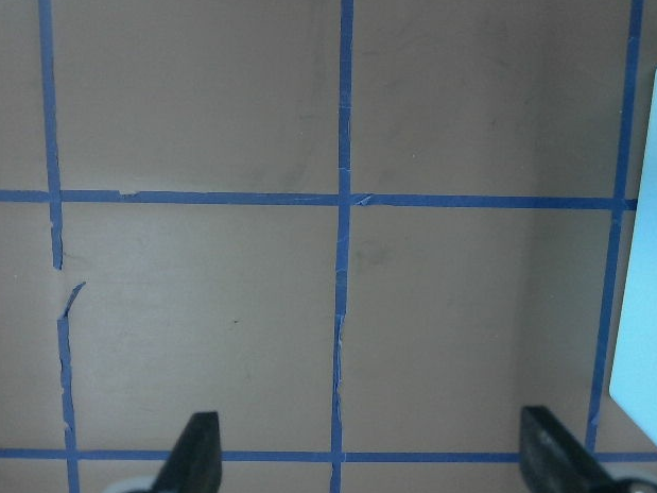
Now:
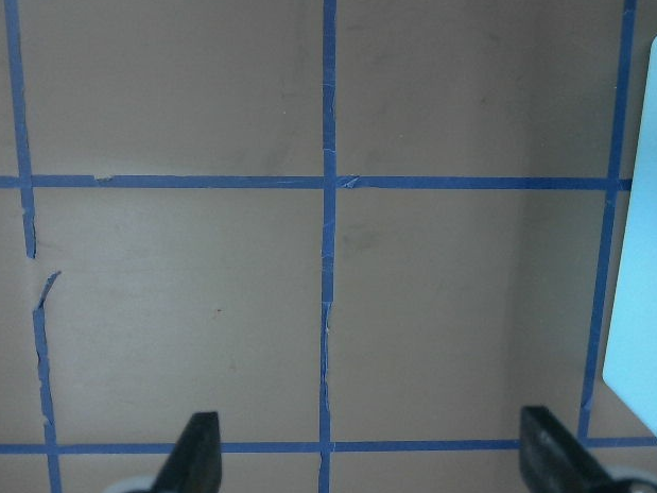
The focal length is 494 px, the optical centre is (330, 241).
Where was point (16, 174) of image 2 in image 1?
[46, 189]
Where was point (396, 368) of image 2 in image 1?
[406, 380]
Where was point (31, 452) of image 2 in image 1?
[52, 457]
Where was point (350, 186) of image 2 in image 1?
[364, 203]
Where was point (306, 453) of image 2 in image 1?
[317, 462]
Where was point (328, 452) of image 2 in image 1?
[339, 462]
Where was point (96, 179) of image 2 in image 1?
[121, 194]
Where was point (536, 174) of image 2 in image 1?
[544, 194]
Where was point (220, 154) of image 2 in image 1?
[240, 172]
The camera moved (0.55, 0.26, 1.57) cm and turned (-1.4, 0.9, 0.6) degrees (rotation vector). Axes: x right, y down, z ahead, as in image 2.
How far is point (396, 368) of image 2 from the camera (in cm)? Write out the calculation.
Match in image 1: (406, 380)
Lens distortion: small
Corrected for the turn = (406, 380) rotated by (1.4, -0.9, -0.6) degrees = (399, 366)
Shift in x = 399 - 396 = 3 px, too small to triangulate
Depth by eye ~ 43.9 cm
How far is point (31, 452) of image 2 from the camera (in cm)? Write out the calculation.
Match in image 1: (52, 457)
Lens distortion: small
Corrected for the turn = (52, 457) rotated by (1.4, -0.9, -0.6) degrees = (47, 448)
Shift in x = 47 - 31 = 16 px
Pixels from centre = 47 - 330 = -283 px
Depth = (focal length * move right - pixels from centre * move ahead) / shift = (494 * 0.55 - (-283) * 1.57) / 16 = (271.7 - (-444.31)) / 16 = 716.01 / 16 = 44.8 cm
